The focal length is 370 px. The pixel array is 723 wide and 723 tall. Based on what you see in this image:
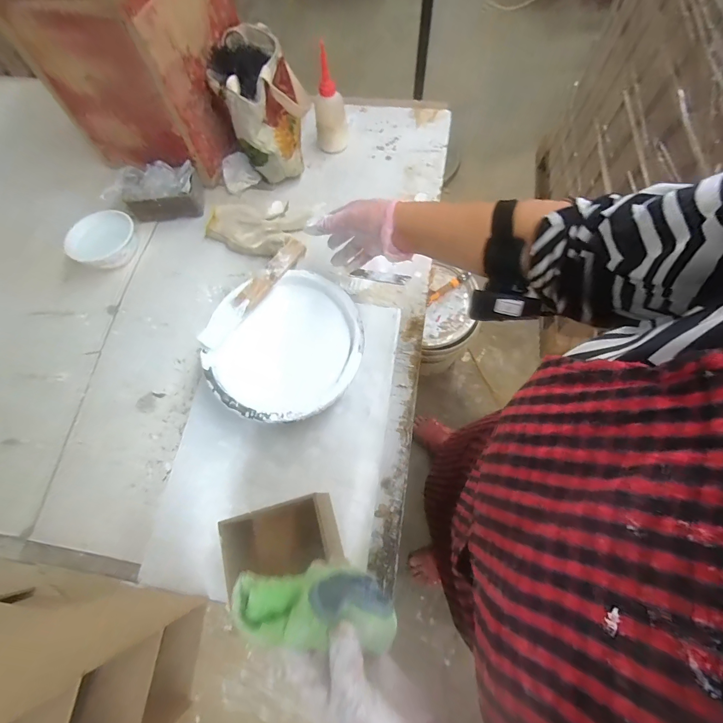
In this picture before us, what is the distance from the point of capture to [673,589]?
0.138m

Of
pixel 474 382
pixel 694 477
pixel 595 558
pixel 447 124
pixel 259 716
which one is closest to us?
pixel 694 477

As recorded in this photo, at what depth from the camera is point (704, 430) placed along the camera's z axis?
0.147m

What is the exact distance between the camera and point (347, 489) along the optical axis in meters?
0.506

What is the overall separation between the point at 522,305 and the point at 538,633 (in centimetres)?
28.1

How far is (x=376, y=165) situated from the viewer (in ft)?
2.448

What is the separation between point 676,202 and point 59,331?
2.659 ft

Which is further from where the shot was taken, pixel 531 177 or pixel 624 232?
pixel 531 177

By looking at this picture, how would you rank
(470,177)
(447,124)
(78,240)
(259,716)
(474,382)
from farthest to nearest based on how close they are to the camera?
1. (470,177)
2. (474,382)
3. (447,124)
4. (78,240)
5. (259,716)

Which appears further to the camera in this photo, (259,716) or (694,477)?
(259,716)

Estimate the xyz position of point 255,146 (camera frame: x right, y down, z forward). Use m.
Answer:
(-0.184, -0.374, 0.637)

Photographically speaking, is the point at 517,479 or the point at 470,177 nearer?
the point at 517,479

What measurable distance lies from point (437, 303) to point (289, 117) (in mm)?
578

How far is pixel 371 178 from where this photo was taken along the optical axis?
73.4cm

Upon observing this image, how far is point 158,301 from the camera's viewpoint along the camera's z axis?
636 mm

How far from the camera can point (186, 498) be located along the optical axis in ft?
1.729

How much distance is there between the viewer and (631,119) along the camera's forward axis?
35.24 inches

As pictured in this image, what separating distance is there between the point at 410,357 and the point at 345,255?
0.185 metres

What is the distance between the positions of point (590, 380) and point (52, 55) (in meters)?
0.848

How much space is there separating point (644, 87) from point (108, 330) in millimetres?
1250

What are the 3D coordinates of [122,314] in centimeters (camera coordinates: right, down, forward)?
(-41.0, -8.1, 62.8)

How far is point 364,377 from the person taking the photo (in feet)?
1.853

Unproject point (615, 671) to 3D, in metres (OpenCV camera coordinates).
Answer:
(0.101, 0.123, 0.146)
